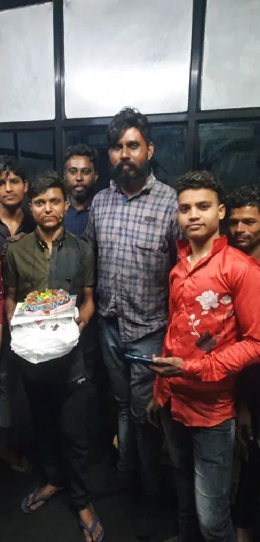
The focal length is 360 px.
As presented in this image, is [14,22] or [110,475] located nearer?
[110,475]

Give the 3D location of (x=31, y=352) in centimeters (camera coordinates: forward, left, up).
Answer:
(143, 39, -32)

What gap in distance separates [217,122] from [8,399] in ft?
7.18

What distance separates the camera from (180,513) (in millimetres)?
1621

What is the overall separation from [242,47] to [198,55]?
278mm

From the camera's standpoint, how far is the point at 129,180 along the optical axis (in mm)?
1795

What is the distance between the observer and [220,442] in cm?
133

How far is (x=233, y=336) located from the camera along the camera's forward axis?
50.9 inches

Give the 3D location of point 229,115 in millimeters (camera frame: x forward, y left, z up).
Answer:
(2350, -640, 997)

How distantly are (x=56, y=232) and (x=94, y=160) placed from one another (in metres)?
0.94

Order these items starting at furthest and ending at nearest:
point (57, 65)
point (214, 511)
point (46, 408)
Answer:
point (57, 65) → point (46, 408) → point (214, 511)

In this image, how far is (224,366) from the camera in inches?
47.9

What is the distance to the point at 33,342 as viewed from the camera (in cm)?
143

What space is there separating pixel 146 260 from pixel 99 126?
1.49 meters

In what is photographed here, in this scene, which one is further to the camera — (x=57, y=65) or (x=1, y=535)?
(x=57, y=65)

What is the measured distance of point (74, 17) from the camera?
2.75m

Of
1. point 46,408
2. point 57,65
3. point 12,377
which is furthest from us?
point 57,65

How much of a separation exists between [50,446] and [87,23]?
2862 millimetres

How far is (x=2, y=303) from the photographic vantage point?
68.1 inches

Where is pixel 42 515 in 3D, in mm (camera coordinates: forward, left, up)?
(1939, 466, -1296)

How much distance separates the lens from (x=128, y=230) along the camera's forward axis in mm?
1789

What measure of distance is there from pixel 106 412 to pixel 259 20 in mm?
2721

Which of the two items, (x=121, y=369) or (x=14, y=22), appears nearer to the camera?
(x=121, y=369)
